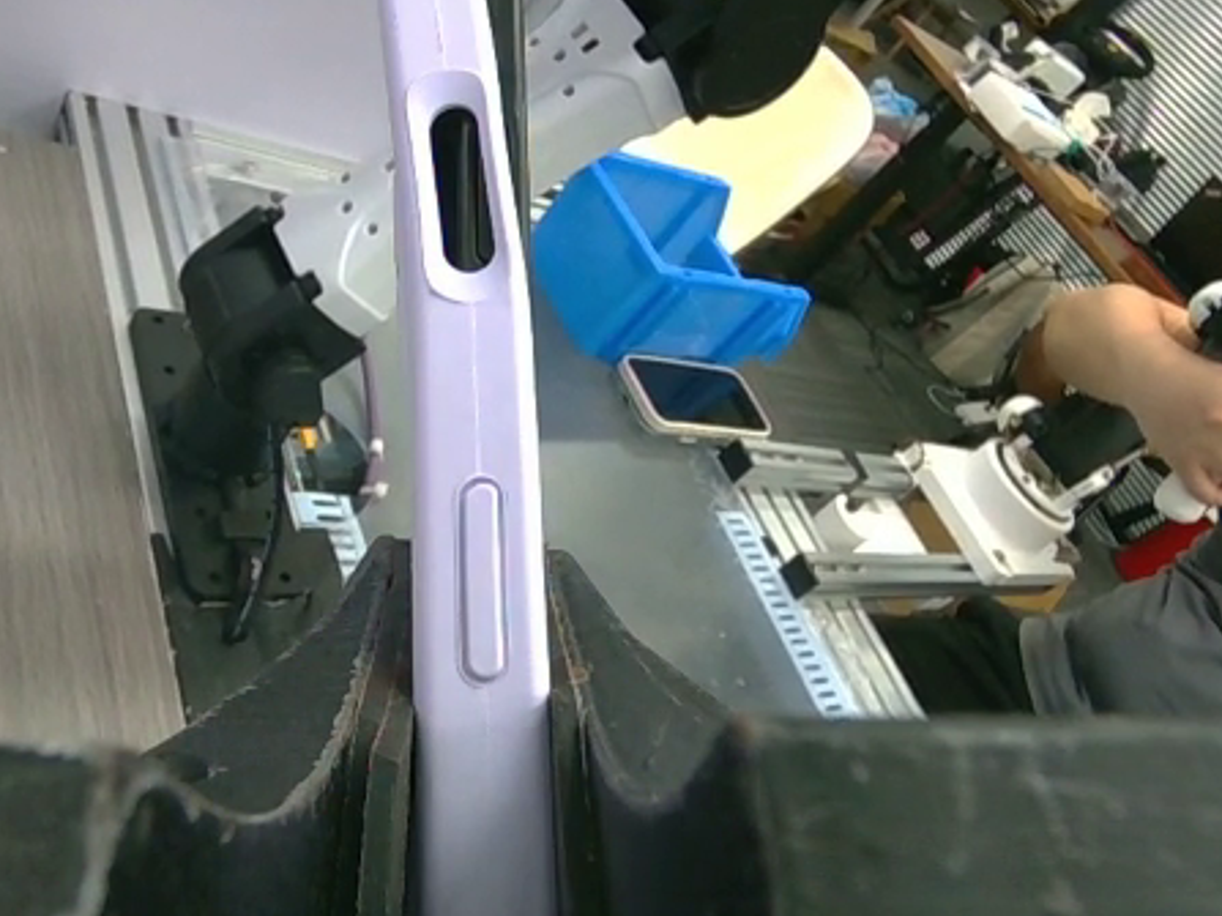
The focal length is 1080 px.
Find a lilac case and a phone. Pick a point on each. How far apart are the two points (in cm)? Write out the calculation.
Lilac case: pixel (482, 668), depth ≈ 9.0 cm
Phone: pixel (690, 400), depth ≈ 91.0 cm
Difference in the image plane ≈ 16.8 cm
Depth difference = 91.0 - 9.0 = 82.0 cm
Straight-line distance = sqrt(difference in the image plane^2 + depth difference^2) = sqrt(16.8^2 + 82.0^2) = 83.7 cm
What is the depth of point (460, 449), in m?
0.098
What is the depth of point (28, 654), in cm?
48.0
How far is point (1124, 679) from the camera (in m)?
1.006
